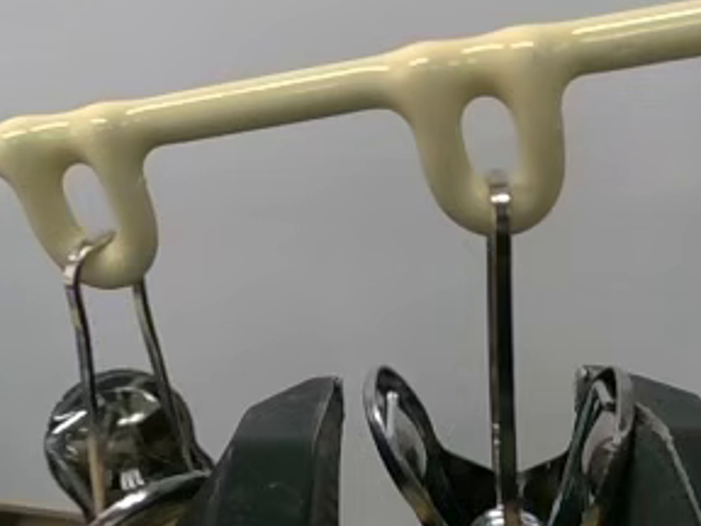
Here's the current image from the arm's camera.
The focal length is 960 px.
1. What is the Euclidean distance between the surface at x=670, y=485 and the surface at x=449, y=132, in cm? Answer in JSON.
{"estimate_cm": 4.9}
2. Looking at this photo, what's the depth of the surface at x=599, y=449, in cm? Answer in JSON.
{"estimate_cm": 9.5}
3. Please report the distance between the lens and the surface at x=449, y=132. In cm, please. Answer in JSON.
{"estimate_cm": 11.1}
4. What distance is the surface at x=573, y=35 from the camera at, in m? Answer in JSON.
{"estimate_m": 0.109}
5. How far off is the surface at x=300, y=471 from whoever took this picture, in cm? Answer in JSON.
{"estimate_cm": 7.6}
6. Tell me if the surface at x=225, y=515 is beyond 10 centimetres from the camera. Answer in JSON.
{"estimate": false}
